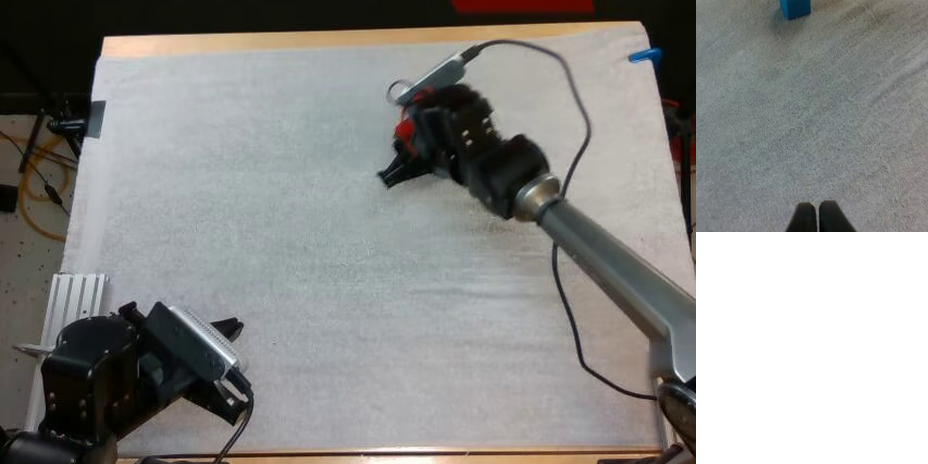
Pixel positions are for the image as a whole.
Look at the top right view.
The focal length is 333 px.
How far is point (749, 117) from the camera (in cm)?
43.7
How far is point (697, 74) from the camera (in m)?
0.481
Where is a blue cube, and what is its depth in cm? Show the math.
Position in the image: (794, 3)
Endpoints: (779, 4), (810, 3)
Size in pixels = sqrt((810 - 779)^2 + (4 - 3)^2) = 31 px
Real size ≈ 4.9 cm
Depth = focal length * real size / size in pixels = 333 * 4.9 / 31 = 52.6 cm
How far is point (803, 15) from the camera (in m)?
0.527
